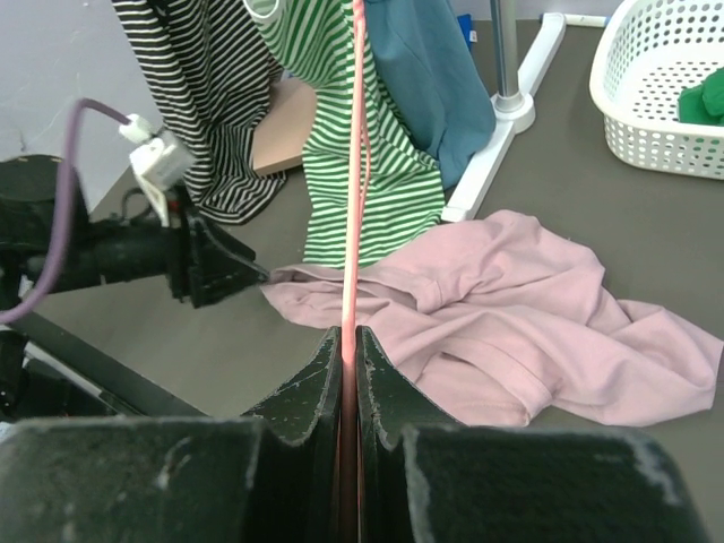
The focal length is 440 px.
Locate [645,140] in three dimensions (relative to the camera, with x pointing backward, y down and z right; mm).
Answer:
(-431, -132, 279)

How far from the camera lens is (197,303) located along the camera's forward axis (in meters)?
0.430

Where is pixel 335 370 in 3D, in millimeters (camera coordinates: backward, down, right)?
(-103, 22, -6)

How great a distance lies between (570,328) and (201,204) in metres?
0.515

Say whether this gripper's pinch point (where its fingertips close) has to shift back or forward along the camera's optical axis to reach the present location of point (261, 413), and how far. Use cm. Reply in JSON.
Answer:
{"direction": "back", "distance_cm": 7.0}

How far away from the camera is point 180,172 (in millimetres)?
386

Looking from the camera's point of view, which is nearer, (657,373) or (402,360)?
(657,373)

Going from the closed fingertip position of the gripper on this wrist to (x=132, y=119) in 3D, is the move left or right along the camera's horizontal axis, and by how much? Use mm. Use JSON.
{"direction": "left", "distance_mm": 190}

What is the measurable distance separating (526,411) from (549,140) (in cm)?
33.3

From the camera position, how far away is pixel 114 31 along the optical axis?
0.791 metres

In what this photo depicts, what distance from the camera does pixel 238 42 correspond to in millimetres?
613

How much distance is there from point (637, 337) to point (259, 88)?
23.16 inches

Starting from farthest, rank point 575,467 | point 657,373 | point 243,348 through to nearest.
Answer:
point 243,348 → point 657,373 → point 575,467

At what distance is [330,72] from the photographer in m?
0.480

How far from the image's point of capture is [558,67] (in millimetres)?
596

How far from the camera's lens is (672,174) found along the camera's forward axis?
1.520ft

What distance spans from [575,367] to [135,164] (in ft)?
1.301

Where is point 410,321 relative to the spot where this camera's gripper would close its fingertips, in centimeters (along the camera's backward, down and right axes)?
(-28.0, 2.5, 5.0)

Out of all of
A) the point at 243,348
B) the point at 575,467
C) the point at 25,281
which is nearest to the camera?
the point at 575,467

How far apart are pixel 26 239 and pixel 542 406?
43.8 cm

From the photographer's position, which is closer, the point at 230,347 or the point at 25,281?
the point at 25,281

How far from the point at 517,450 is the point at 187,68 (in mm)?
651

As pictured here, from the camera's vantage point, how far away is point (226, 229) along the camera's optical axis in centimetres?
63.8

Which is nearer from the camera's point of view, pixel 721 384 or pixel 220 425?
pixel 220 425

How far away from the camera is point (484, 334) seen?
393mm

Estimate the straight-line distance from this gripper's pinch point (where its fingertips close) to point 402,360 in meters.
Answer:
0.282

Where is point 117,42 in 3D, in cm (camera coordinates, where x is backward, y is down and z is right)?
(-80.0, -42.5, -44.7)
